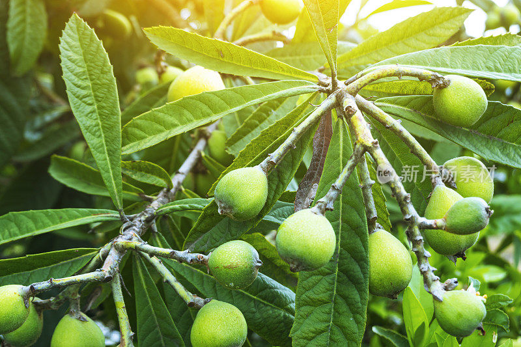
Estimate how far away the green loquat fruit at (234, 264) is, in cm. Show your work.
Endpoints: (207, 264), (262, 264)
Real size: about 2.7 cm
Size in the image = 262 - 207 = 55 px
Focal length: about 1540 px
Depth = focal length * real size / size in the image = 1540 * 2.7 / 55 = 75.6 cm
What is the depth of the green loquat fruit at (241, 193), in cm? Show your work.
Endpoints: (241, 167), (241, 221)
Real size: about 2.7 cm
Size in the image = 221 - 167 = 54 px
Depth = focal length * real size / size in the image = 1540 * 2.7 / 54 = 77.0 cm
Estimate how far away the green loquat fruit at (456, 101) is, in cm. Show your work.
Endpoints: (432, 101), (488, 101)
Real size: about 2.8 cm
Size in the image = 488 - 432 = 56 px
Depth = focal length * real size / size in the image = 1540 * 2.8 / 56 = 77.0 cm
